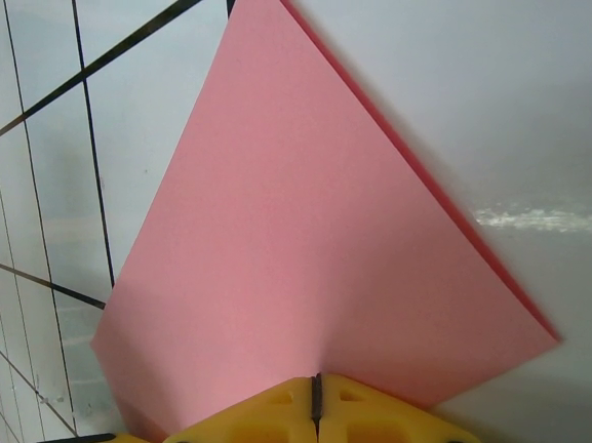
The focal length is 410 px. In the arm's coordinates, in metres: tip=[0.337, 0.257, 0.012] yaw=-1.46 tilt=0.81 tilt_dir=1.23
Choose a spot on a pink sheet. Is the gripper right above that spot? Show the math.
Pink sheet: pixel (297, 251)
Going straight down, the gripper lands at: (326, 395)
Offset right in the image ≈ -0.007 m
Offset up in the image ≈ 0.033 m
Image right, in the arm's axes = (cos(yaw), sin(yaw)) = (cos(-1.46), sin(-1.46)) = (0.111, -0.994)
Image up, in the arm's axes = (-sin(yaw), cos(yaw)) = (0.994, 0.111)
Move = offset right · image right + offset up · image up = -0.007 · (0.111, -0.994) + 0.033 · (0.994, 0.111) = (0.032, 0.011) m
Goal = tip + move = (0.337, 0.257) + (0.032, 0.011) = (0.369, 0.268) m
Length of the move = √(0.032² + 0.011²) = 0.034 m
Lined up (within 0.02 m)? 0.034 ≥ 0.02, so no
